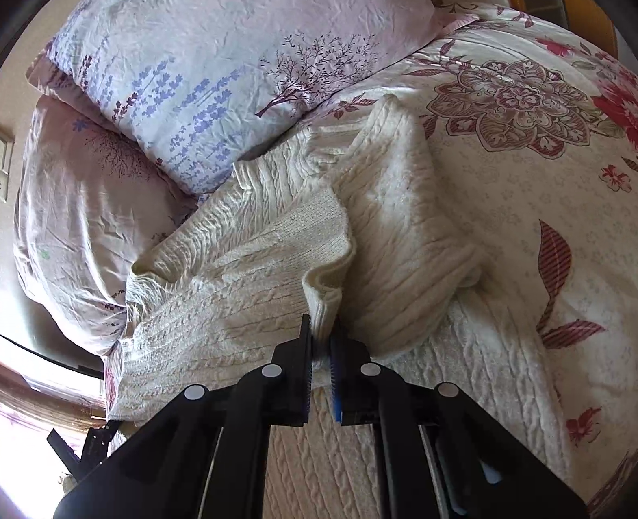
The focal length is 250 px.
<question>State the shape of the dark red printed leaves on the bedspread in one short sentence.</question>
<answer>They are long ovals with pointed tips.</answer>
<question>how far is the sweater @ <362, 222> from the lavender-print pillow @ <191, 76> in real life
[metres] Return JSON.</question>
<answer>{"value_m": 0.204}</answer>
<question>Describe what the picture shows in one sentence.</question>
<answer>A black two-jawed gripper holds part of a cream knit garment lying on a floral bedspread, next to pillows with plant prints.</answer>
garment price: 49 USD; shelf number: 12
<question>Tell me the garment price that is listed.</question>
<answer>49 USD</answer>
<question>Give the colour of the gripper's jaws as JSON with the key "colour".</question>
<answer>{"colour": "black"}</answer>
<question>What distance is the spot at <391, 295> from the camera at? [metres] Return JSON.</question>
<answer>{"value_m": 0.102}</answer>
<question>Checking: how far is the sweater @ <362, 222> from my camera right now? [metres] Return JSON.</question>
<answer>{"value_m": 0.129}</answer>
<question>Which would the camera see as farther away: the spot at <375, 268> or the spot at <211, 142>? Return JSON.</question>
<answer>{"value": "spot at <211, 142>"}</answer>
